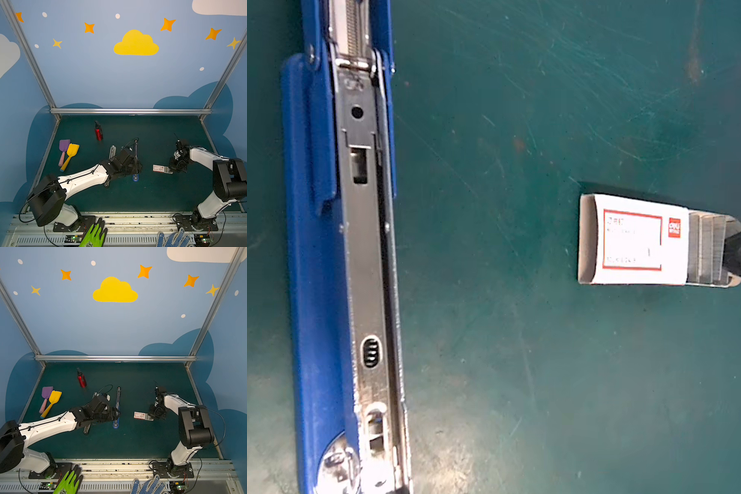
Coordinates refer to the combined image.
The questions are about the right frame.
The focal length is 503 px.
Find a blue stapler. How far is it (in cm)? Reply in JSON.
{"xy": [345, 234], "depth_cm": 14.9}
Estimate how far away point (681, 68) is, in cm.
28.5
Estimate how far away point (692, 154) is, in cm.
29.0
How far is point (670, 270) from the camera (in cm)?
26.2
